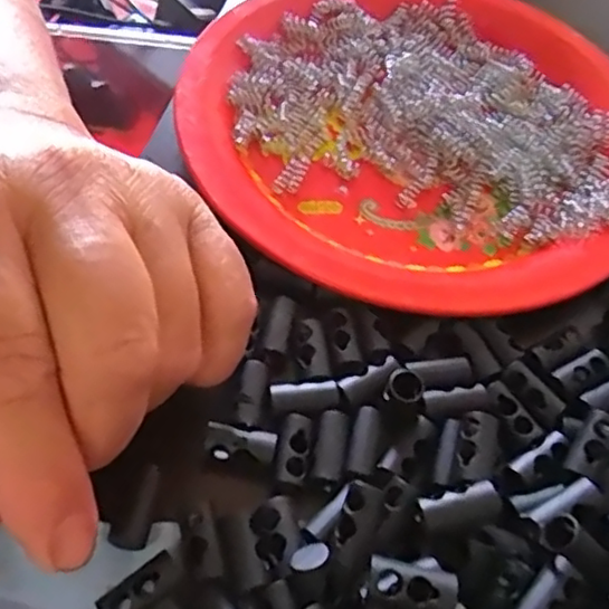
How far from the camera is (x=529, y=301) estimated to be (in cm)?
19.8

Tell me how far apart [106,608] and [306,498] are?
0.05 m

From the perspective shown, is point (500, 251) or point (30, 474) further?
point (500, 251)

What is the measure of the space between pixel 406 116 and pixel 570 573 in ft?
0.51

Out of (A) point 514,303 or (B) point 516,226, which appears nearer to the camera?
(A) point 514,303

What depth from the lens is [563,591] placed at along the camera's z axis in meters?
0.15

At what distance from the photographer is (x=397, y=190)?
0.23 metres

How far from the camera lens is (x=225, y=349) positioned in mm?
166

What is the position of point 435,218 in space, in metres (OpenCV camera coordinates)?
(0.044, -0.029, 0.228)

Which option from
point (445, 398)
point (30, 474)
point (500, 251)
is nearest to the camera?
point (30, 474)

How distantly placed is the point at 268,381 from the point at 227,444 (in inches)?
0.78

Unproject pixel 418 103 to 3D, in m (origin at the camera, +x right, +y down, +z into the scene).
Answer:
(0.042, -0.074, 0.246)

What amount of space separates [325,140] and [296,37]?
0.05m

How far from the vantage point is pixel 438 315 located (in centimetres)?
19.5

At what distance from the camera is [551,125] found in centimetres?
25.1

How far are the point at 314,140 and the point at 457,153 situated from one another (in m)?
0.05

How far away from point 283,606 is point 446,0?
0.24m

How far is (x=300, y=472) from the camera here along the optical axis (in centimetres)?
17.1

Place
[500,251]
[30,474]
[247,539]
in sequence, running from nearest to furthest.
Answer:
[30,474], [247,539], [500,251]

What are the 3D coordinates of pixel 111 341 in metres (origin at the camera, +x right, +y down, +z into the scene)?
(-0.037, 0.007, 0.133)

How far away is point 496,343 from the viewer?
7.68 inches

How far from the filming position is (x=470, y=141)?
0.784 feet

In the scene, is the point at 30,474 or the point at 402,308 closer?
the point at 30,474
